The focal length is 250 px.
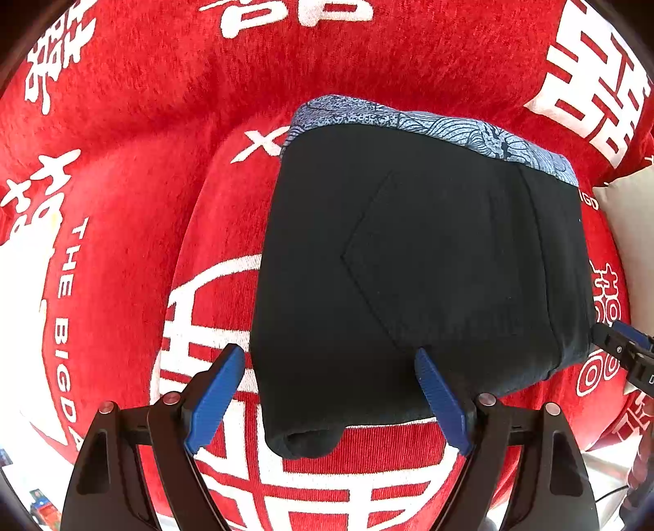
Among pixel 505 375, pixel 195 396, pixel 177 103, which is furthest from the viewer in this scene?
pixel 177 103

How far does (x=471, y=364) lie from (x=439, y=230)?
73 millimetres

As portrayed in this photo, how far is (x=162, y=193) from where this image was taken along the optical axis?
223mm

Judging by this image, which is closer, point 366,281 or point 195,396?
point 195,396

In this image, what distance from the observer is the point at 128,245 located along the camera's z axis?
0.658 ft

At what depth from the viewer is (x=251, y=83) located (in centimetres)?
19.4

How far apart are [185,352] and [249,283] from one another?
8.6 centimetres

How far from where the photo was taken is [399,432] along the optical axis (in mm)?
158

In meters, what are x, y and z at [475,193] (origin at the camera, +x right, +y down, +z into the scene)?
(0.090, -0.052, 0.133)

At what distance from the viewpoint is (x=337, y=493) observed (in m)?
0.15

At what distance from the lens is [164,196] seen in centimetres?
22.4

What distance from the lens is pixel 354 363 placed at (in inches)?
4.30

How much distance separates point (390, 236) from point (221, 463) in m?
0.22

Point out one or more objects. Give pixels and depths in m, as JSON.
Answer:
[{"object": "red blanket", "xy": [134, 171], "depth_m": 0.219}]

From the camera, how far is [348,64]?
179 mm

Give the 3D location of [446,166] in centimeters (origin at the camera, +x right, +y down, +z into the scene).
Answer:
(7.1, -6.9, 13.4)

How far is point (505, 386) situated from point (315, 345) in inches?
4.26
